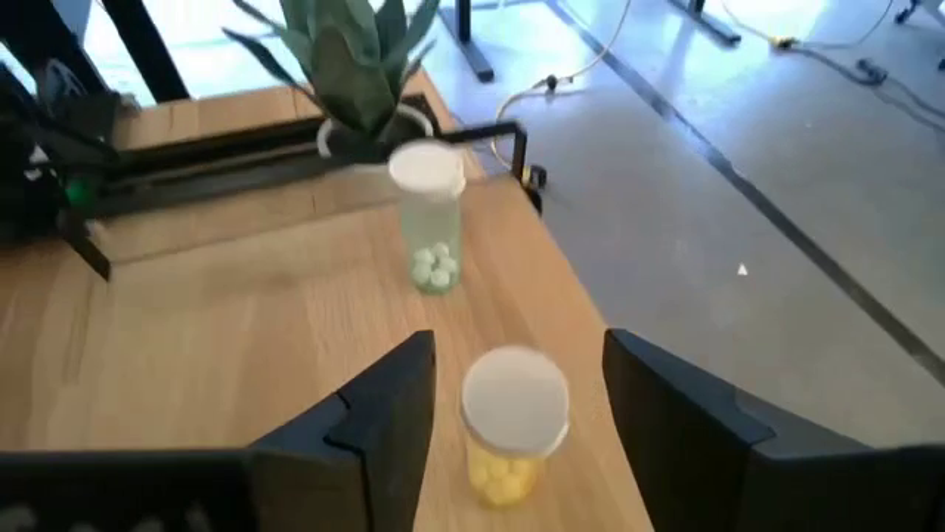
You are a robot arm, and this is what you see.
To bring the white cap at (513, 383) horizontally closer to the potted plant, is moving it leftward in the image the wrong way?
no
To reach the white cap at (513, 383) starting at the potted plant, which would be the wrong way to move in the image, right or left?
left
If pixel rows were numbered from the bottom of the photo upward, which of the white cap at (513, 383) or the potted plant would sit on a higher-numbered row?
the potted plant
